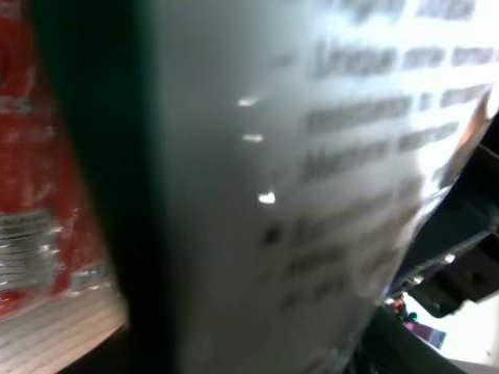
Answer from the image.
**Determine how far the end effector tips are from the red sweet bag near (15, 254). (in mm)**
about 90 mm

